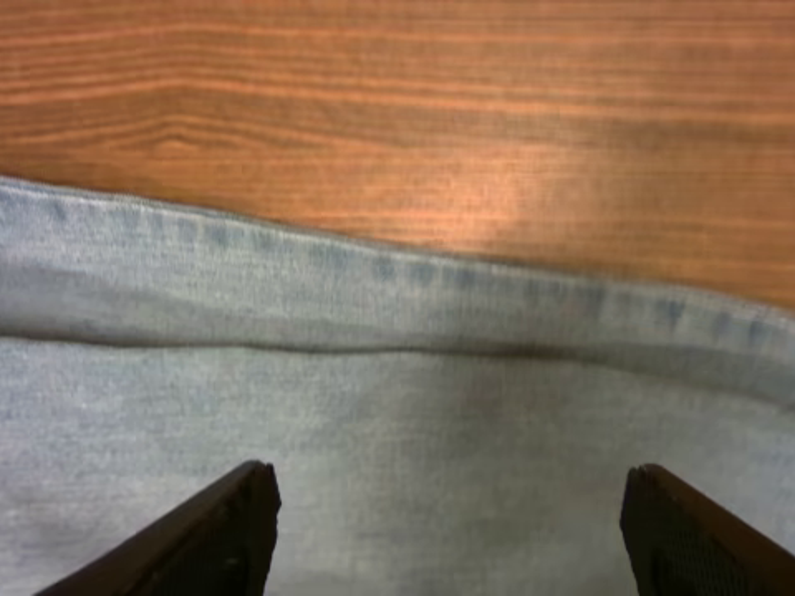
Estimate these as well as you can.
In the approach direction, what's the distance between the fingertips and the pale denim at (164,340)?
I'd say 108 mm.
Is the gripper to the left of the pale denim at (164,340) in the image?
no
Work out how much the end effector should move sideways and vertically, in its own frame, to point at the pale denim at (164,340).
It's 111 mm to the left and 30 mm down in the gripper's frame.
